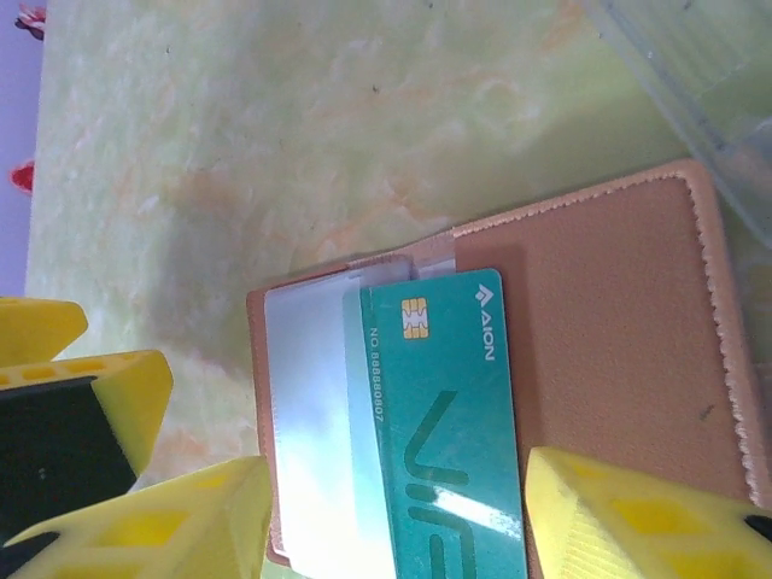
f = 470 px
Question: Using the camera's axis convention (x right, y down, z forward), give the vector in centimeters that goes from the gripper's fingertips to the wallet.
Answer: (5.0, -1.8, 0.6)

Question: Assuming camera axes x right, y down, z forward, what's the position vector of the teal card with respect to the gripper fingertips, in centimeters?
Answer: (1.1, -2.5, 3.2)

